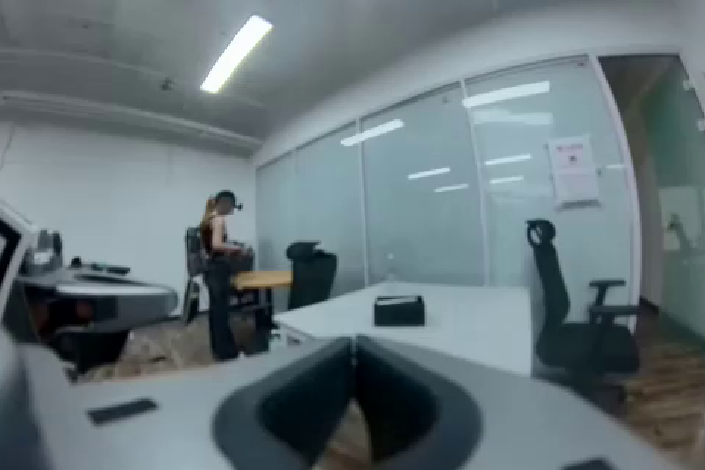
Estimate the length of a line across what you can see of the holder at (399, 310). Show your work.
Actual size ≈ 19.2 cm
Opposite edges: (374, 310), (424, 310)
Size in pixels = 424 − 374 = 50 px
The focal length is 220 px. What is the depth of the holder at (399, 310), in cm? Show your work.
Depth = focal length × actual size / size in pixels = 220 × 19.2 / 50 = 84.5 cm
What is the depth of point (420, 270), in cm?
182.6
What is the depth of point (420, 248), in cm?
183.3
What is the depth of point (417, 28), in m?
1.774
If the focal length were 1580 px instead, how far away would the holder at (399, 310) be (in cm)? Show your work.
Depth = focal length × actual size / size in pixels = 1580 × 19.2 / 50 = 606.7 cm
